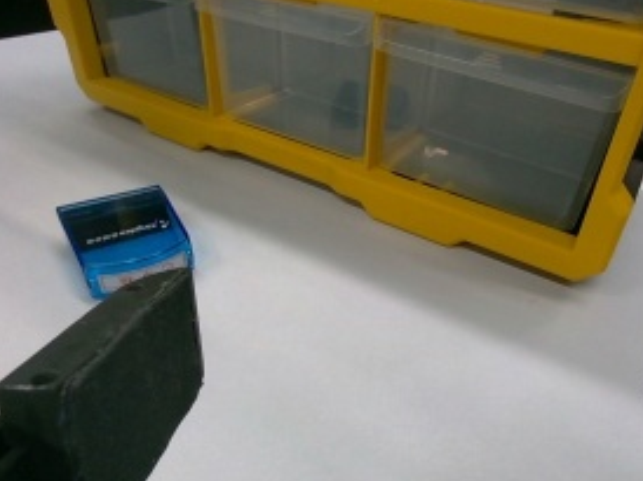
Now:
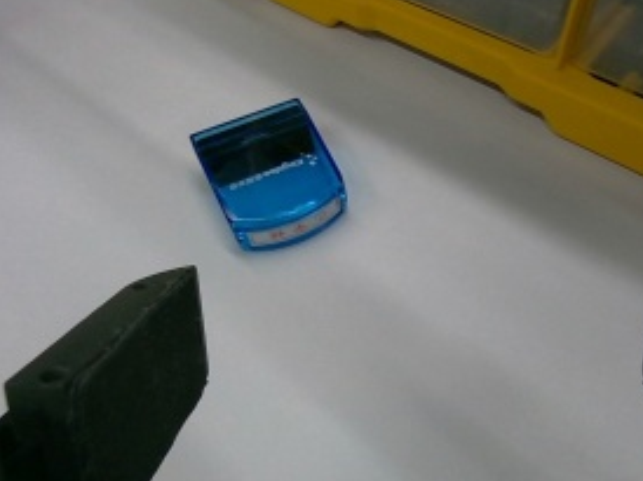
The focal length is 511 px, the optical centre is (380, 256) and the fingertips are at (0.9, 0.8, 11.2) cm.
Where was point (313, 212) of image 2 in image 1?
[161, 261]
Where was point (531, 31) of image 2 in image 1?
[351, 146]
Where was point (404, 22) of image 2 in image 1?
[256, 142]
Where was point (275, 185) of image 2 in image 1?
[129, 242]
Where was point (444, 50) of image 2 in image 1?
[287, 161]
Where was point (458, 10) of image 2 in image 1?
[298, 134]
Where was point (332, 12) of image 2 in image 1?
[199, 138]
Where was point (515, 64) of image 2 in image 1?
[337, 166]
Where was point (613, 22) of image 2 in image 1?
[410, 143]
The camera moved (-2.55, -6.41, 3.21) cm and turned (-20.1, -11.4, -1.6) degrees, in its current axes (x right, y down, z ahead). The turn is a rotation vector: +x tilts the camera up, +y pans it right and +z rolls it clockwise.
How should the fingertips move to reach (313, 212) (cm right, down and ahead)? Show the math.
Match in image 1: (161, 261)
Lens distortion: small
Corrected for the turn = (161, 261) rotated by (20.1, 11.4, 1.6) degrees = (267, 75)
Parallax in y = 75 - 212 = -137 px
Pixels from centre = 75 - 256 = -181 px
Depth = (focal length · move down - pixels from centre · move ahead) / parallax = (511 · (-6.41) - (-181) · 3.21) / (-137) = (-3275.51 - (-581.01)) / (-137) = -2694.5 / (-137) = 19.7 cm
Right of the camera = (x - centre x) · depth / focal length = (313 - 380) · 19.7 / 511 = -2.6 cm
Down from the camera = (y - centre y) · depth / focal length = (212 - 256) · 19.7 / 511 = -1.7 cm
Offset = (right, down, depth) - fingertips = (-2.6, -1.7, 19.7) - (0.9, 0.8, 11.2) = (-3.5, -2.5, 8.5) cm
Between the fingers? no
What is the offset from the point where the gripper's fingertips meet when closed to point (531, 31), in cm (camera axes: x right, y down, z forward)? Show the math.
Match in image 1: (351, 146)
Lens distortion: small
Corrected for the turn = (351, 146) rotated by (20.1, 11.4, 1.6) degrees = (464, -69)
Parallax in y = -69 - 31 = -100 px
Pixels from centre = -69 - 256 = -325 px
Depth = (focal length · move down - pixels from centre · move ahead) / parallax = (511 · (-6.41) - (-325) · 3.21) / (-100) = (-3275.51 - (-1043.25)) / (-100) = -2232.26 / (-100) = 22.3 cm
Right of the camera ≈ 6.7 cm
Down from the camera ≈ -10.0 cm
Offset = (right, down, depth) - fingertips = (6.7, -10.0, 22.3) - (0.9, 0.8, 11.2) = (5.8, -10.8, 11.1) cm
Between the fingers? no
